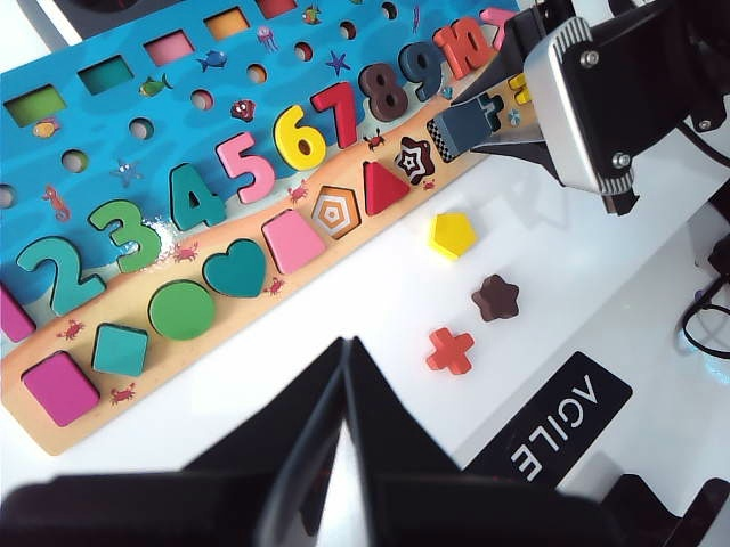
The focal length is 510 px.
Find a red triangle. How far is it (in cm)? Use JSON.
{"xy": [386, 188], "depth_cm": 35.6}
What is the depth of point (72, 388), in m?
0.272
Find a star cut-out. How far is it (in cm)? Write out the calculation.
Position in the image: (495, 299)
Edge pixels: (474, 301), (517, 293)
Size in the image = sqrt((517 - 474)^2 + (301 - 293)^2) = 44 px
Real size ≈ 3.3 cm
Distance from the camera = focal length * real size / size in the image = 510 * 3.3 / 44 = 38.2 cm
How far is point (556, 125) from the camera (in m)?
0.231
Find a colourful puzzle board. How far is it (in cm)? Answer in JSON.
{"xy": [191, 168], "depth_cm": 30.0}
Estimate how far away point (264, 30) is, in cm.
32.6
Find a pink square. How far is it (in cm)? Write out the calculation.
Position in the image: (64, 392)
Edge pixels: (41, 362), (81, 414)
Size in the image = sqrt((81 - 41)^2 + (414 - 362)^2) = 66 px
Real size ≈ 3.4 cm
Distance from the camera = focal length * real size / size in the image = 510 * 3.4 / 66 = 26.3 cm
